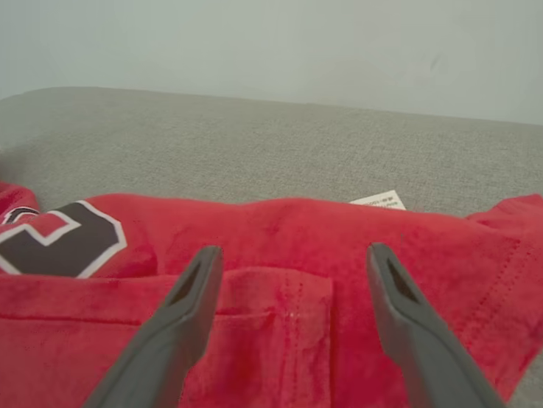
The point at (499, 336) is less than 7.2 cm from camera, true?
No

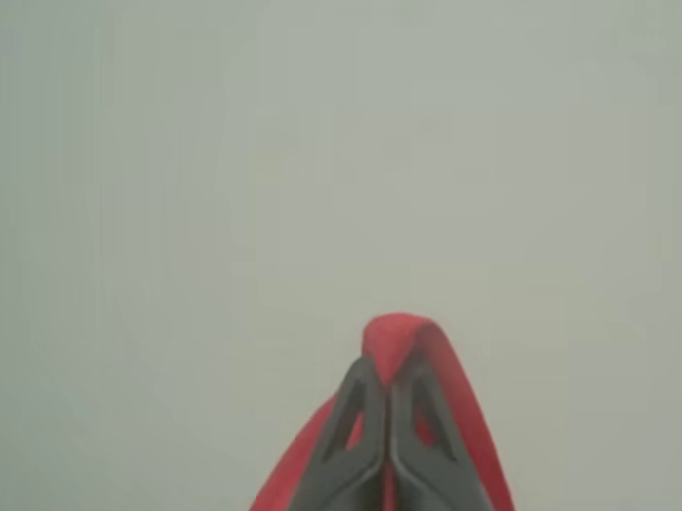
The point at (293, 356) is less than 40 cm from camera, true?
No

